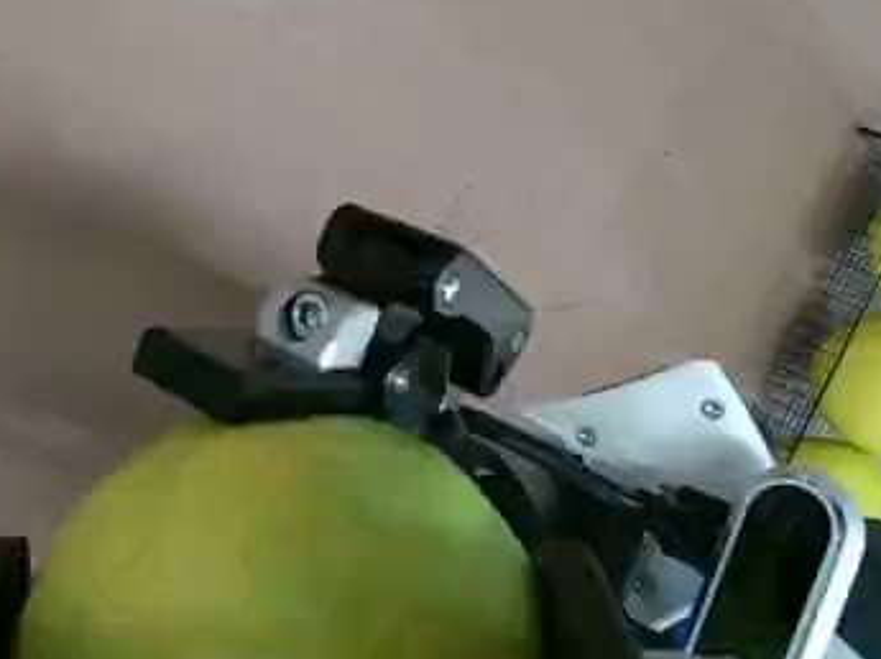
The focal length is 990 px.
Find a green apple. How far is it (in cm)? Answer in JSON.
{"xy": [277, 632], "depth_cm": 11.8}
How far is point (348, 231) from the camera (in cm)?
20.7
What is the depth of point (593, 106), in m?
0.569
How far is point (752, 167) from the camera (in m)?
0.667
